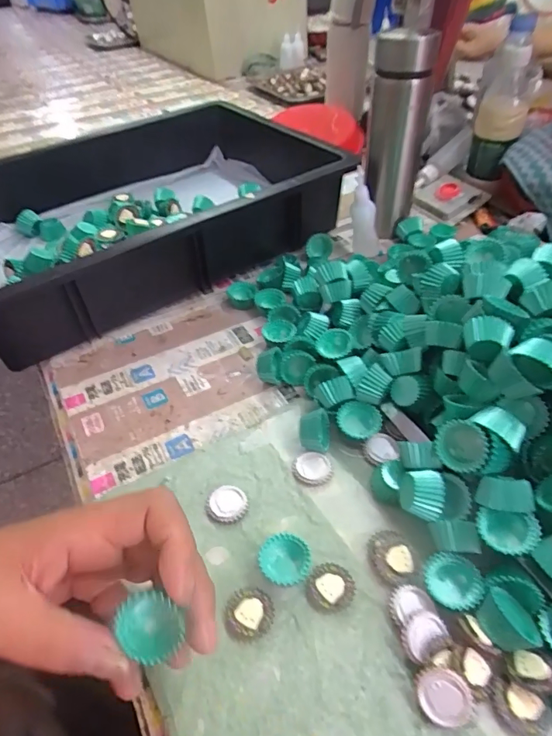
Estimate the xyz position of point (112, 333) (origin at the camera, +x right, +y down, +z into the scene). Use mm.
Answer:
(-166, -35, 473)

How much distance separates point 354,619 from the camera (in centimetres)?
28.2

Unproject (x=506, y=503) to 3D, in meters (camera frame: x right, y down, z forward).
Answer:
(0.139, 0.081, 0.281)

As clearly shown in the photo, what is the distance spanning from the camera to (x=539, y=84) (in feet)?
2.226

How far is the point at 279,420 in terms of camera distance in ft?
1.284

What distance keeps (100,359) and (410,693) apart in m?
0.364

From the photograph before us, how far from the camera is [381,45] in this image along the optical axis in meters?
0.472

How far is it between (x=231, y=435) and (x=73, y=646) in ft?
0.642

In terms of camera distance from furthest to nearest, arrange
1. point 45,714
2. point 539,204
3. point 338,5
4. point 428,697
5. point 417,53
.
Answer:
point 338,5
point 539,204
point 417,53
point 45,714
point 428,697

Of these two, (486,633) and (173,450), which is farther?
(173,450)

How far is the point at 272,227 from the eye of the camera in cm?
50.1

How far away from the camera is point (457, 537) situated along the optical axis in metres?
0.292

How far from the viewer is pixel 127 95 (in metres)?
1.191

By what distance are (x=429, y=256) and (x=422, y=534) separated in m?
0.241

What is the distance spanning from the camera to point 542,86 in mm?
669

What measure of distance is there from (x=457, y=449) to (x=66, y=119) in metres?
1.253

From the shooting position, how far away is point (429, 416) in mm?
359

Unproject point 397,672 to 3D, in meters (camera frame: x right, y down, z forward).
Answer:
(0.068, 0.170, 0.261)

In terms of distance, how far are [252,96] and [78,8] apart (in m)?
1.711

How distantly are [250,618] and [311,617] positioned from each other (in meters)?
0.038

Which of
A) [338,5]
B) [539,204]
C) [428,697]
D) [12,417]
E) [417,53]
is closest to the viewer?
[428,697]

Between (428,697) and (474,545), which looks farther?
(474,545)

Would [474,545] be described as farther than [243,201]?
No
